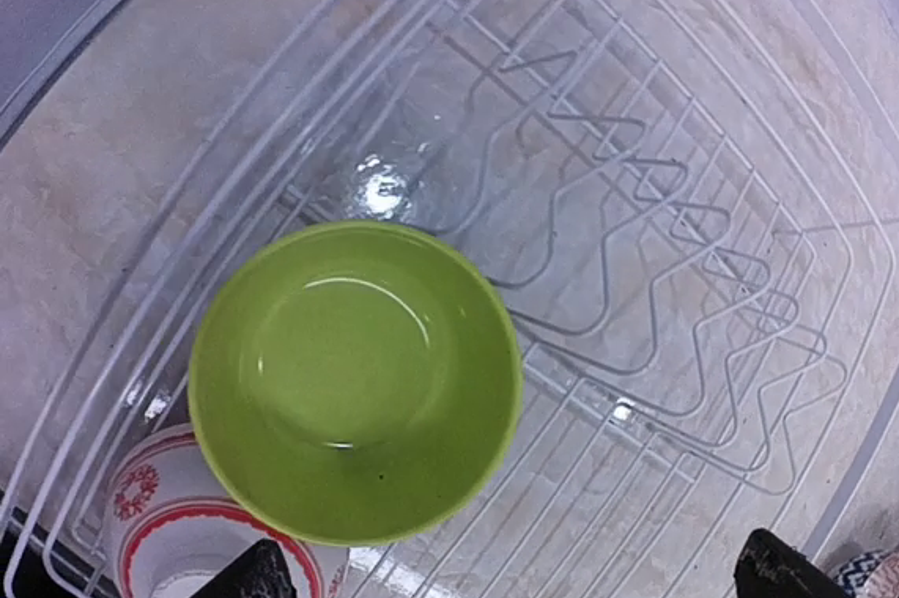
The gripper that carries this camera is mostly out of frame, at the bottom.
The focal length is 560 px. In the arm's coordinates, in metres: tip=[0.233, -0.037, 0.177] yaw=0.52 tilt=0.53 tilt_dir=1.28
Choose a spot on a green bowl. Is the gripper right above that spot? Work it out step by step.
Green bowl: at (355, 369)
Where the gripper would land: (385, 400)
Error right in the picture ≈ -0.011 m
Error up in the picture ≈ 0.013 m
Picture right, in the arm's axes = (cos(yaw), sin(yaw)) = (cos(0.52), sin(0.52)) = (0.868, 0.497)
Picture up, in the arm's axes = (-sin(yaw), cos(yaw)) = (-0.497, 0.868)
Move = error right · picture right + error up · picture up = -0.011 · (0.868, 0.497) + 0.013 · (-0.497, 0.868) = (-0.016, 0.006) m
New position = tip + move = (0.233, -0.037) + (-0.016, 0.006) = (0.217, -0.031) m
Distance to move = √((-0.016)² + 0.006²) = 0.017 m
Lined up (within 0.02 m)? 0.017 < 0.02, so yes
